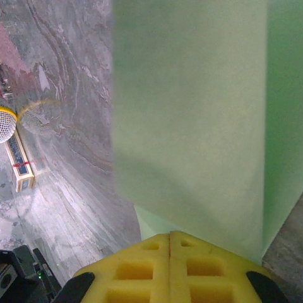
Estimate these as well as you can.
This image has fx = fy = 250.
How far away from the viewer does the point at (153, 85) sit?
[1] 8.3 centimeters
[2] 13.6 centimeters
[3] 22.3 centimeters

1

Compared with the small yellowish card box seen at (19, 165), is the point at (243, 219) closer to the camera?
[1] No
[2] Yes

2

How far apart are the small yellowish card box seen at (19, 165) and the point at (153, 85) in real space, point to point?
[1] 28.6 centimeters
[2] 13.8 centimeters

1

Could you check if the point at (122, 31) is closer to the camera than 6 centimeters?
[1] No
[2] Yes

1

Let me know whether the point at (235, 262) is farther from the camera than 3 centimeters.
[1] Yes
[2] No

1

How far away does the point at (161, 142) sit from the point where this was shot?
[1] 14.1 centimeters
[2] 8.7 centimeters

2

